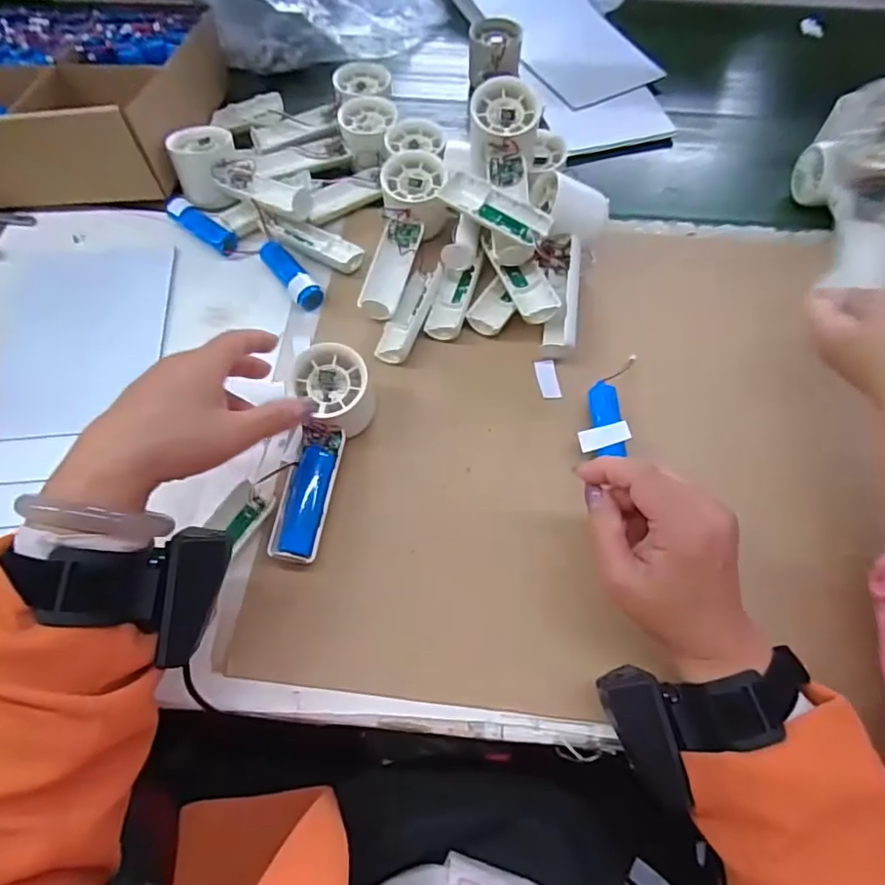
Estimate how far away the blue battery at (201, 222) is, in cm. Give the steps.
Endpoints: (168, 202), (235, 250)
Physical size ≈ 7.6 cm
Size in the image = sqrt((235 - 168)^2 + (250 - 202)^2) = 82 px
Focal length ≈ 560 px
Distance from the camera = focal length * physical size / size in the image = 560 * 7.6 / 82 = 51.9 cm
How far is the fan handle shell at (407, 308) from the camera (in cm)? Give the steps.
Endpoints: (437, 263), (389, 364)
Physical size ≈ 9.3 cm
Size in the image = sqrt((437 - 389)^2 + (364 - 263)^2) = 112 px
Distance from the camera = focal length * physical size / size in the image = 560 * 9.3 / 112 = 46.5 cm
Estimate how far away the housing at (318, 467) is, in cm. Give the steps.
Endpoints: (340, 343), (308, 564)
Physical size ≈ 16.1 cm
Size in the image = sqrt((340 - 308)^2 + (564 - 343)^2) = 223 px
Distance from the camera = focal length * physical size / size in the image = 560 * 16.1 / 223 = 40.4 cm
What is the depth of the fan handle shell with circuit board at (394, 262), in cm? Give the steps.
Endpoints: (409, 219), (372, 319)
Physical size ≈ 9.2 cm
Size in the image = sqrt((409 - 372)^2 + (319 - 219)^2) = 107 px
Distance from the camera = focal length * physical size / size in the image = 560 * 9.2 / 107 = 48.1 cm
